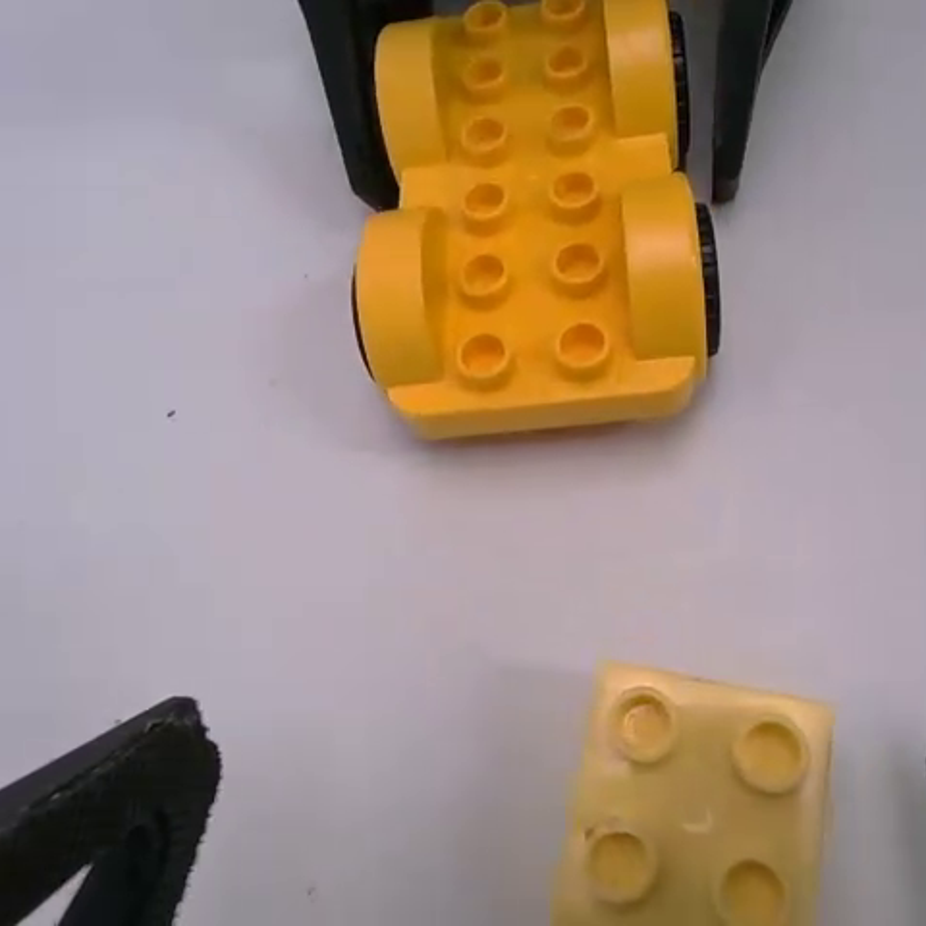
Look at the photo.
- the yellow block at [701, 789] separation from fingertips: 0.02m
